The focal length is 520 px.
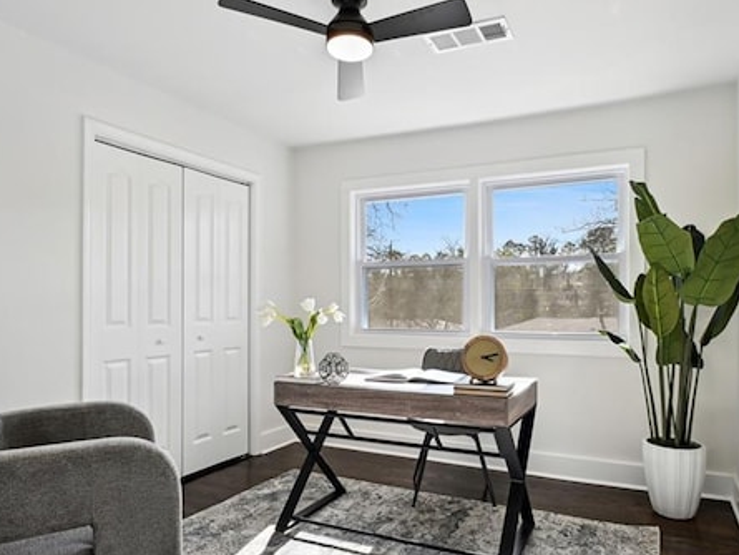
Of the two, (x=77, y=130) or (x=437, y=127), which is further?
(x=437, y=127)

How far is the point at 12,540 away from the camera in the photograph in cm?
152

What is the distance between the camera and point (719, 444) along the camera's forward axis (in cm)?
297

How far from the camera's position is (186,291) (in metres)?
3.78

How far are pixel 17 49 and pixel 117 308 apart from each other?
143cm

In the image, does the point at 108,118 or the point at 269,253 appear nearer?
the point at 108,118

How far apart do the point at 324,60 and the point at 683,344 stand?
2.54 m

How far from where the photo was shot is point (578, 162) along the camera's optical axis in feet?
11.5

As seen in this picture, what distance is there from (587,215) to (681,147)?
28.2 inches

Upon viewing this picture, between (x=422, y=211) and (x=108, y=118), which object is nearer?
(x=108, y=118)

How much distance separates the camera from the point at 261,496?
328 cm

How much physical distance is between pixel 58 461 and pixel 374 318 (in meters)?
3.01

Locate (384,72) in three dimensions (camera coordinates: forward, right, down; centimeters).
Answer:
(310, 10, -120)

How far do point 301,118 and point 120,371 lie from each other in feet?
6.97

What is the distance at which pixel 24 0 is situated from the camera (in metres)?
2.62

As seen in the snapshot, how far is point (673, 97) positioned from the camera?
320 centimetres

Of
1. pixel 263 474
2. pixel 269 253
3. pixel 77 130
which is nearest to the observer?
pixel 77 130

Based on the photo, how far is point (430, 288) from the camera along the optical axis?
4.15m

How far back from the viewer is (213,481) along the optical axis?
364 centimetres

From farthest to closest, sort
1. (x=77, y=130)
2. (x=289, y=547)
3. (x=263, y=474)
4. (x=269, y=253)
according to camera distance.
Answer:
(x=269, y=253) → (x=263, y=474) → (x=77, y=130) → (x=289, y=547)

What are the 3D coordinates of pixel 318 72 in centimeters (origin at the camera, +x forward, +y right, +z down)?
(318, -29, -121)

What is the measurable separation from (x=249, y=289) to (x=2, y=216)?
177 cm

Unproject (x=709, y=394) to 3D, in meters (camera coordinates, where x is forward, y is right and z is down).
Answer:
(3.01, 2.14, 0.73)
